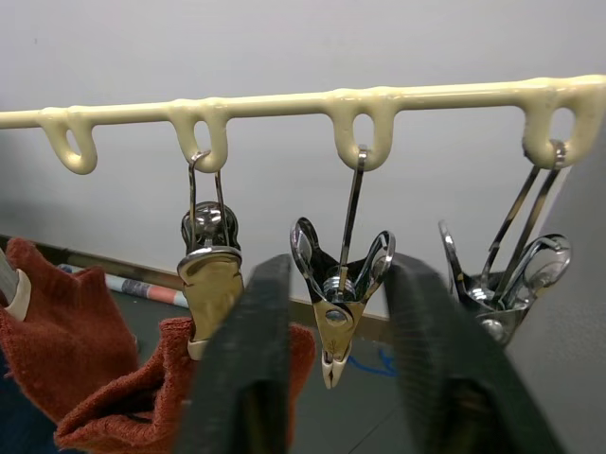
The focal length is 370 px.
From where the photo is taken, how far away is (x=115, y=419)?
0.120 meters

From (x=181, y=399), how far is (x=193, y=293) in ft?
0.127

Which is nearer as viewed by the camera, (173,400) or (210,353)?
(210,353)

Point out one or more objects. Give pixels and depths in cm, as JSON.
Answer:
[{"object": "empty clip", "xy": [340, 303], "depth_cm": 11.3}]

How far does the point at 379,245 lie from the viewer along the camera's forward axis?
0.346 feet

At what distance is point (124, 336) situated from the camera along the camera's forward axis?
0.616 feet

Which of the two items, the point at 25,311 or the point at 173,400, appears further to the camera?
the point at 25,311

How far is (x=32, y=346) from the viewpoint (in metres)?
0.145

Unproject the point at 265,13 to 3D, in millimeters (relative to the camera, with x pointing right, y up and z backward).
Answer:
(-73, 408, -700)

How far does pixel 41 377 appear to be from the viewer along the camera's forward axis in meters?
0.140

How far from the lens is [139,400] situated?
0.407 ft

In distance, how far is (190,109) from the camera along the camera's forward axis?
0.104 metres

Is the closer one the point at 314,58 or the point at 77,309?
the point at 77,309

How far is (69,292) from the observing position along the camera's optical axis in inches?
6.69

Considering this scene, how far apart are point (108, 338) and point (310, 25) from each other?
68.4cm

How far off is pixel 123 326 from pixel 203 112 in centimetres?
14.0

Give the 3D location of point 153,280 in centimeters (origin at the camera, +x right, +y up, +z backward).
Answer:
(-48.3, -18.0, -118.2)

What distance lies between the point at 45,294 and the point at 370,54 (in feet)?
2.240
